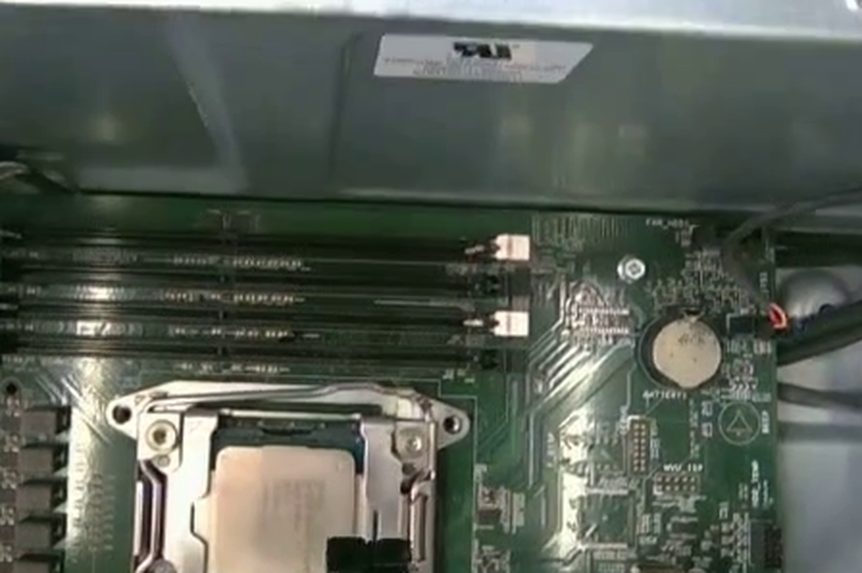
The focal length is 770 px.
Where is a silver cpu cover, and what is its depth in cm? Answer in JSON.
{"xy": [256, 472], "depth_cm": 20.8}
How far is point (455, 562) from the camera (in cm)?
21.6
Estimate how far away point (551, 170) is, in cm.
18.2
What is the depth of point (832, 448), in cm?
23.6
